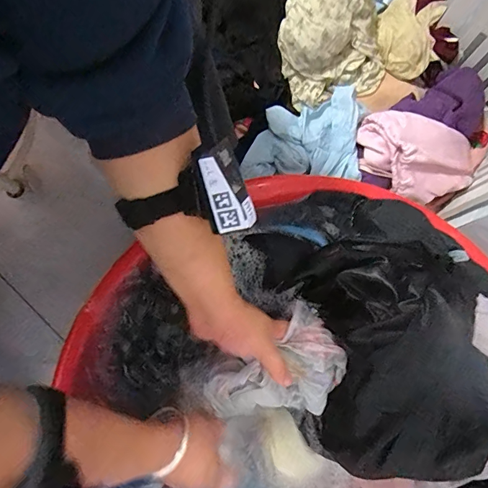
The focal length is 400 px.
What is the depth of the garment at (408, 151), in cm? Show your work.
Opposite edges: (357, 133), (472, 180)
Actual span: about 18.4 cm
Span in pixels = sqrt((472 - 357)^2 + (180 - 133)^2) = 124 px
Distance = focal length * actual span / span in pixels = 400 * 18.4 / 124 = 59.4 cm
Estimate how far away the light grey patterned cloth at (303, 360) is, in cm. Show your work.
Opposite edges: (214, 413), (323, 321)
Actual span: about 15.5 cm
Span in pixels = sqrt((323 - 214)^2 + (413 - 321)^2) = 143 px
Distance = focal length * actual span / span in pixels = 400 * 15.5 / 143 = 43.4 cm
